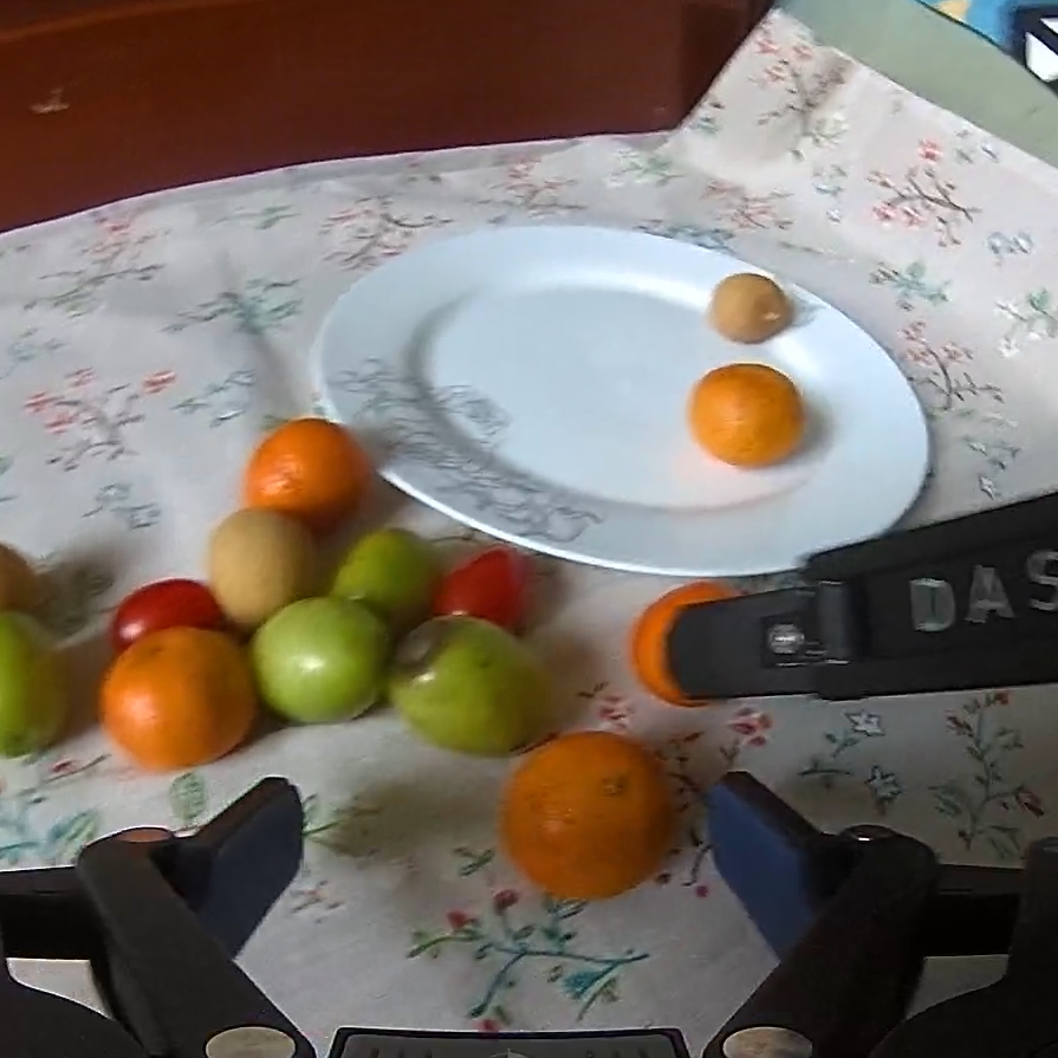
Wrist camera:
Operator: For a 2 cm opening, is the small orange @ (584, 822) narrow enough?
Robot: no
